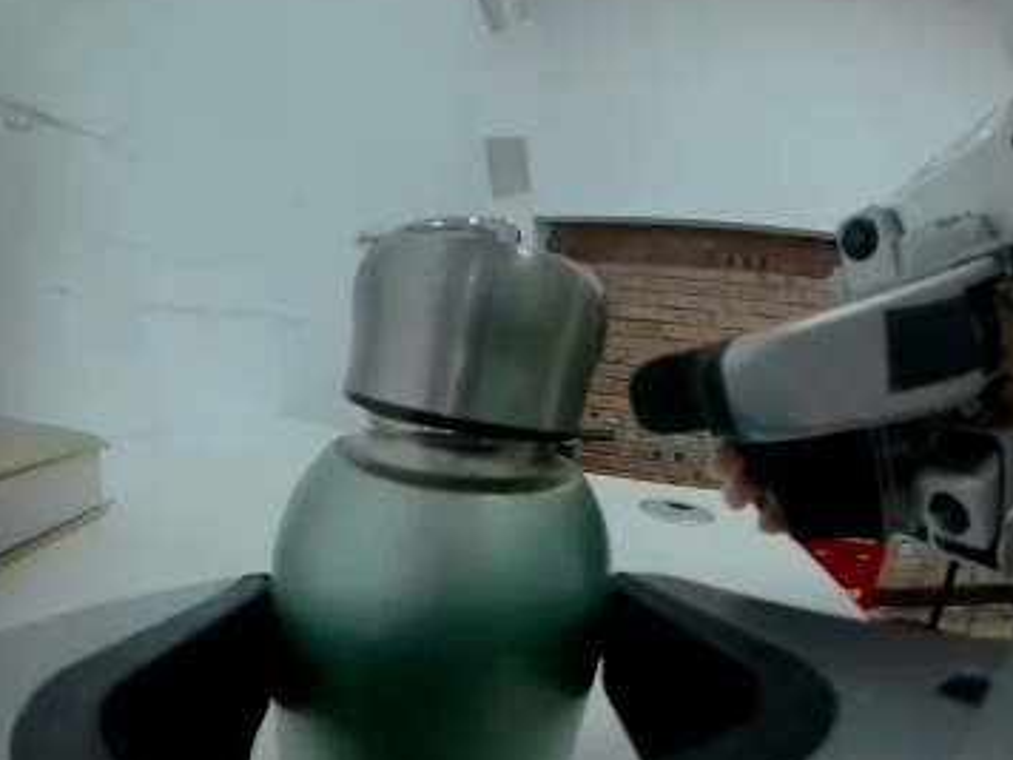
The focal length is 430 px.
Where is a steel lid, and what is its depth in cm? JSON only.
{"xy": [470, 325], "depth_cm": 8.4}
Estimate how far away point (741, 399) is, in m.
0.078
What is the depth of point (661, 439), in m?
1.637
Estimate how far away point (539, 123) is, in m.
1.577
